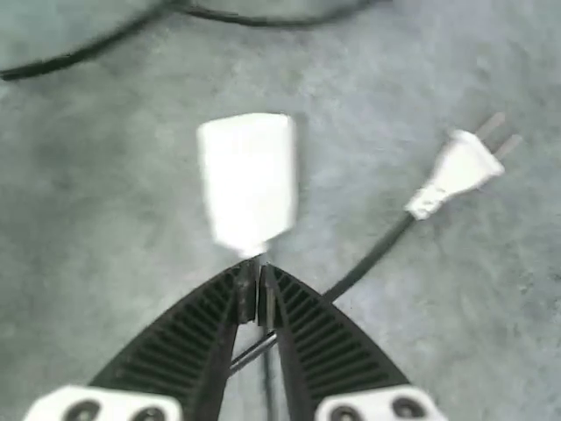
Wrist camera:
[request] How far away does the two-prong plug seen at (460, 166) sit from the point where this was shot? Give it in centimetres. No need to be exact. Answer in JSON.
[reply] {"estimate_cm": 18}
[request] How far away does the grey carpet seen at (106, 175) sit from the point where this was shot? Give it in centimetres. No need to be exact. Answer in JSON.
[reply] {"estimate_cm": 18}
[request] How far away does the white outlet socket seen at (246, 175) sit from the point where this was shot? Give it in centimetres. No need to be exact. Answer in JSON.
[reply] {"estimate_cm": 18}
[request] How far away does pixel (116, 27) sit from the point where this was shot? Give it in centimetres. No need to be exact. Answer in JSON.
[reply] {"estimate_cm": 17}
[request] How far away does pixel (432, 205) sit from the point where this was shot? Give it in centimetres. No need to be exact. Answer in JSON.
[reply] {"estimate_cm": 19}
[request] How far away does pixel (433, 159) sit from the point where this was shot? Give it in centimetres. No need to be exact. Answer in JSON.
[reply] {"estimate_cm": 20}
